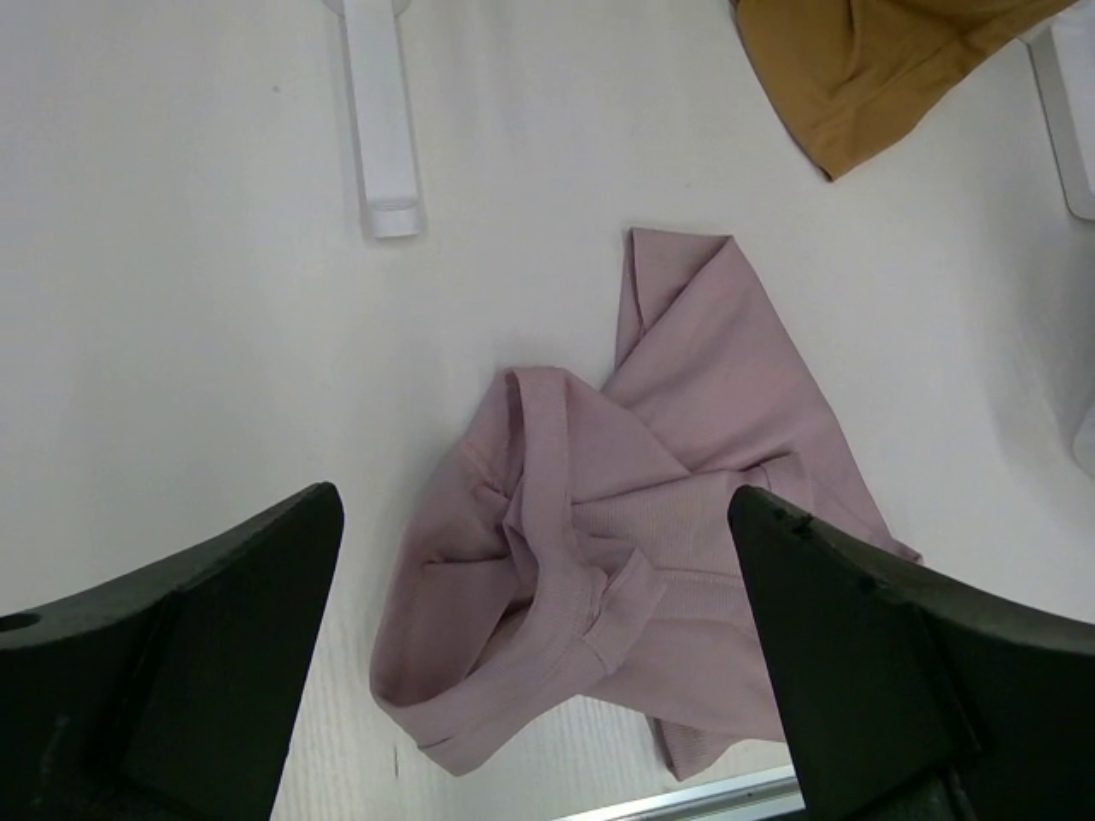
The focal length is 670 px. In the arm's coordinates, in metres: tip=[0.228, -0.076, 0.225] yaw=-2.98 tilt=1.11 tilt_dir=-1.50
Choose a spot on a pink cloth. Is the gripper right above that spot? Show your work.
Pink cloth: at (568, 568)
Going straight down, the gripper lands at: (474, 545)
Gap right in the image: about 0.040 m
Gap up in the image: about -0.013 m
Image right, in the arm's axes = (cos(yaw), sin(yaw)) = (cos(-2.98), sin(-2.98)) = (-0.987, -0.161)
Image up, in the arm's axes = (-sin(yaw), cos(yaw)) = (0.161, -0.987)
Move = gap right * image right + gap up * image up = 0.040 * (-0.987, -0.161) + (-0.013) * (0.161, -0.987) = (-0.042, 0.006) m
New position = tip + move = (0.228, -0.076) + (-0.042, 0.006) = (0.186, -0.070) m
Length of the move = sqrt((-0.042)^2 + 0.006^2) = 0.042 m
Lined up (within 0.02 m)? 0.042 >= 0.02, so no
